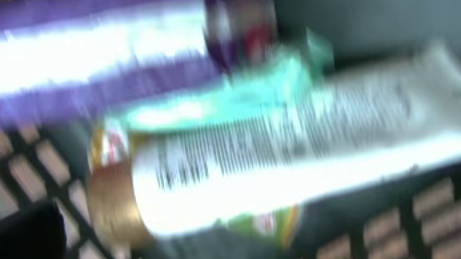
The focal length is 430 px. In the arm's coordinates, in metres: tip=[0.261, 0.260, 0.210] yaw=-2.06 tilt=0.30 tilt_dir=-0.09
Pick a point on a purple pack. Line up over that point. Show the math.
Purple pack: at (140, 32)
Where the gripper would land: (311, 90)
Error right in the image ≈ -0.062 m
Error up in the image ≈ 0.035 m
Image right, in the arm's axes = (cos(yaw), sin(yaw)) = (cos(-2.06), sin(-2.06)) = (-0.470, -0.883)
Image up, in the arm's axes = (-sin(yaw), cos(yaw)) = (0.883, -0.470)
Move = error right × image right + error up × image up = -0.062 × (-0.470, -0.883) + 0.035 × (0.883, -0.470) = (0.060, 0.038) m
New position = tip + move = (0.261, 0.260) + (0.060, 0.038) = (0.321, 0.298) m
Distance to move = √(0.060² + 0.038²) = 0.071 m
Lined up before the move (within 0.02 m)? 0.071 ≥ 0.02, so no
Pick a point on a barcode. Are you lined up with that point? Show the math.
Barcode: at (179, 175)
Where the gripper would land: (311, 90)
Error right in the image ≈ -0.065 m
Error up in the image ≈ -0.040 m
Image right, in the arm's axes = (cos(yaw), sin(yaw)) = (cos(-2.06), sin(-2.06)) = (-0.470, -0.883)
Image up, in the arm's axes = (-sin(yaw), cos(yaw)) = (0.883, -0.470)
Move = error right × image right + error up × image up = -0.065 × (-0.470, -0.883) + (-0.040) × (0.883, -0.470) = (-0.005, 0.076) m
New position = tip + move = (0.261, 0.260) + (-0.005, 0.076) = (0.256, 0.336) m
Distance to move = √((-0.005)² + 0.076²) = 0.076 m
Lined up (within 0.02 m)? 0.076 ≥ 0.02, so no
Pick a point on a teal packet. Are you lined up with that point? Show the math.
Teal packet: at (261, 88)
Where the gripper would land: (311, 90)
Error right in the image ≈ -0.025 m
Error up in the image ≈ 0.002 m
Image right, in the arm's axes = (cos(yaw), sin(yaw)) = (cos(-2.06), sin(-2.06)) = (-0.470, -0.883)
Image up, in the arm's axes = (-sin(yaw), cos(yaw)) = (0.883, -0.470)
Move = error right × image right + error up × image up = -0.025 × (-0.470, -0.883) + 0.002 × (0.883, -0.470) = (0.014, 0.021) m
New position = tip + move = (0.261, 0.260) + (0.014, 0.021) = (0.275, 0.281) m
Distance to move = √(0.014² + 0.021²) = 0.025 m
Lined up (within 0.02 m)? 0.025 ≥ 0.02, so no
